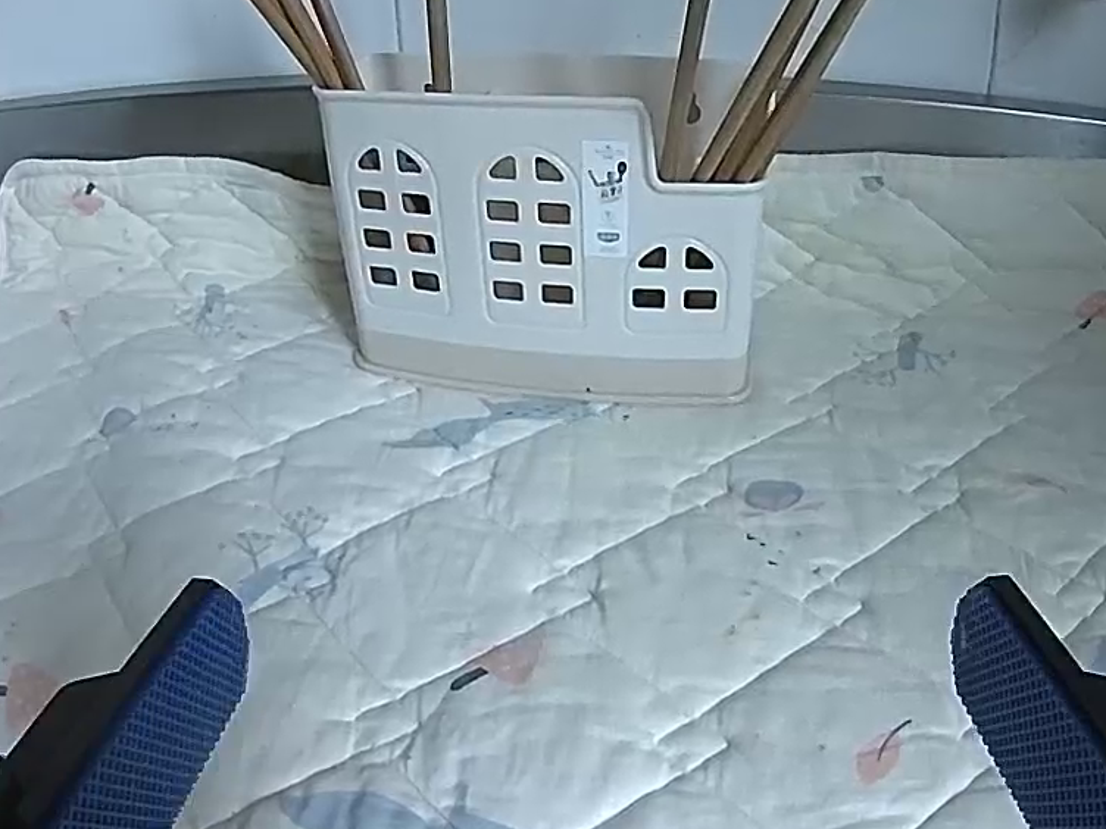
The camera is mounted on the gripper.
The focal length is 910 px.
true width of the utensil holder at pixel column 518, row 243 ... 187 mm.
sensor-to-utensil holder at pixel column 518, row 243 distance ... 381 mm.
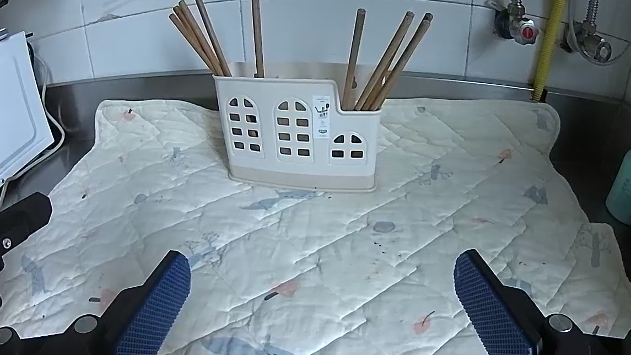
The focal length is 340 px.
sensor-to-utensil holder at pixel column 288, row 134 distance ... 386 mm.
